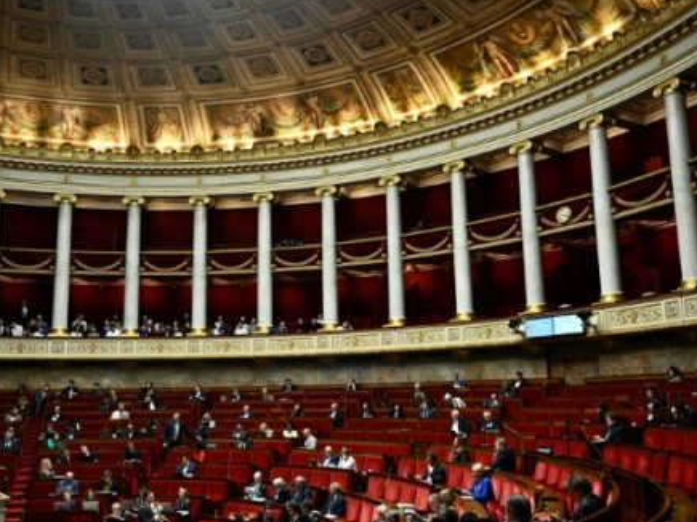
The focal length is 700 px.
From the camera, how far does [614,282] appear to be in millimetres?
19024

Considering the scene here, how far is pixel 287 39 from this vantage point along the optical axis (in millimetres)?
24981

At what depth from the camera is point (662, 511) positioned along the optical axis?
5.60 m

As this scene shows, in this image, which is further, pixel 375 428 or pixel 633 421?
pixel 375 428

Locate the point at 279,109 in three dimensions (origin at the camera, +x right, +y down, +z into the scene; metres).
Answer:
(-2.66, -5.82, 26.99)

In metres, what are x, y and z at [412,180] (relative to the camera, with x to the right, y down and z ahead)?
(2.36, -3.00, 26.19)

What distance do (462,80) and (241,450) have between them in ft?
47.4

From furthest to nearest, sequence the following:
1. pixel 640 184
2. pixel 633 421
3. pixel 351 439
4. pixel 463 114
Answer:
pixel 463 114 → pixel 640 184 → pixel 351 439 → pixel 633 421

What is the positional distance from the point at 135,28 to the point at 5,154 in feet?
22.1

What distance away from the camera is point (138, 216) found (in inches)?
1065

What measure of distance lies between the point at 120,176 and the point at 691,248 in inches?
787

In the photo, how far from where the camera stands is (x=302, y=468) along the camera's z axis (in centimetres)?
1391

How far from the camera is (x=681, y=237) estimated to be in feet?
56.7

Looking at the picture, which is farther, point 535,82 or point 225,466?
point 535,82

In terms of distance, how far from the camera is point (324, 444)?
52.1ft

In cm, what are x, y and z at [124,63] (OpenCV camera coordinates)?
(-840, -741, 2607)

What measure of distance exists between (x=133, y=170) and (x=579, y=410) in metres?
19.4

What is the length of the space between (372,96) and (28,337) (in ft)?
49.3

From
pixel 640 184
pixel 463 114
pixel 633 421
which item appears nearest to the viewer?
pixel 633 421

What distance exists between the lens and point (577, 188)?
77.6 feet

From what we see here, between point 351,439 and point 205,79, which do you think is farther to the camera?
point 205,79

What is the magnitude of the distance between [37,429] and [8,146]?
1179 centimetres

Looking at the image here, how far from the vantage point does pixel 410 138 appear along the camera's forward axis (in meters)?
24.4
